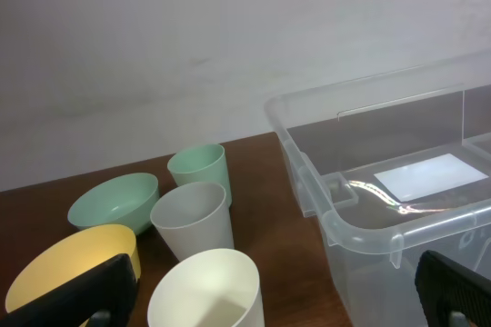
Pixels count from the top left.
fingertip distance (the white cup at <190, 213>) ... 10.1 inches.
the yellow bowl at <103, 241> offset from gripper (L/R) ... Left by 8.1 inches.
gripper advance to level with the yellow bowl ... 7.7 inches.
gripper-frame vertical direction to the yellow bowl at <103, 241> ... Down.
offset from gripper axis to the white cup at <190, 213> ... Left by 3.9 inches, then down by 4.9 inches.
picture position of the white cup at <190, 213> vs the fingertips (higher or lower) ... Higher.
